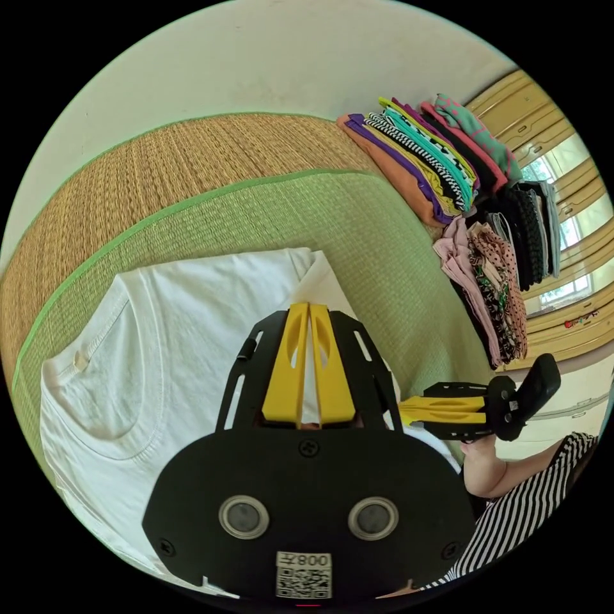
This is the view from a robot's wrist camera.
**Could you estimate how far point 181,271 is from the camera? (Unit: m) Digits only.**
0.148

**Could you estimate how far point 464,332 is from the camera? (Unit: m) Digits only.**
0.341

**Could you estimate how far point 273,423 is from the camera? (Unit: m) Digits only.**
0.060

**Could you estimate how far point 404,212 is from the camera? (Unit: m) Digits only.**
0.342

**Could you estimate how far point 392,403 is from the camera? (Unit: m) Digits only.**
0.066

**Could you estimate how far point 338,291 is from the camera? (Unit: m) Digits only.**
0.210

